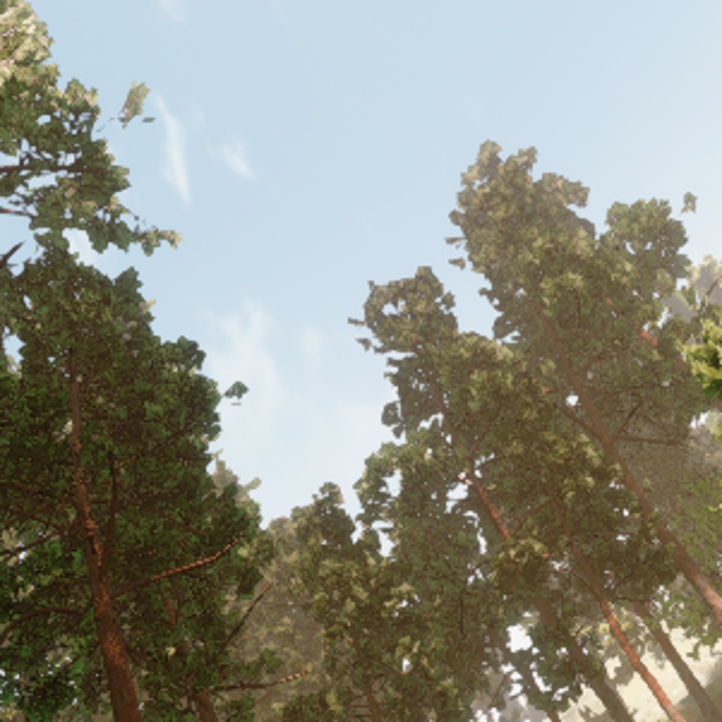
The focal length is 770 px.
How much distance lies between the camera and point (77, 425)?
95.4 ft

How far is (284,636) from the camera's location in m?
55.7

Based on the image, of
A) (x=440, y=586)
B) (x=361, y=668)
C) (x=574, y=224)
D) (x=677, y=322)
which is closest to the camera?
(x=361, y=668)

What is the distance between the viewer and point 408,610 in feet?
123

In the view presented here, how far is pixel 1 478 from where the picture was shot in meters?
25.8

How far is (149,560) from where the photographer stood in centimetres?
2608

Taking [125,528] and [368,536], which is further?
[368,536]

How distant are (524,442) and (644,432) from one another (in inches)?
847

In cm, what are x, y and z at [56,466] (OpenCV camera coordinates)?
(-877, 322, 2554)

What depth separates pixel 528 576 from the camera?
3513 cm

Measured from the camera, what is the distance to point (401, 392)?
46493mm

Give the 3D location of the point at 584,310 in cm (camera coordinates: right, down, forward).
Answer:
(1386, -305, 4534)

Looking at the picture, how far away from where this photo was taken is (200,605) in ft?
90.1

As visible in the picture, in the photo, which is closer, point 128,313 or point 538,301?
point 128,313

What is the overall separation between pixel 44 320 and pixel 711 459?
184ft

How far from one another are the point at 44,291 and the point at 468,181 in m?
45.2

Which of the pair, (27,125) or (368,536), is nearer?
(27,125)

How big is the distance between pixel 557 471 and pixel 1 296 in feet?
90.0

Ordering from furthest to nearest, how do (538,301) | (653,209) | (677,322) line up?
(653,209) → (538,301) → (677,322)

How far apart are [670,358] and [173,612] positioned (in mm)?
29717

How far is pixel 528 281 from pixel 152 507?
28004mm

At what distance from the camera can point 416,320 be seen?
48.9 meters

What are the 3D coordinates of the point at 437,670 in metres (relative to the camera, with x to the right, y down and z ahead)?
(3.65, 13.83, 34.13)
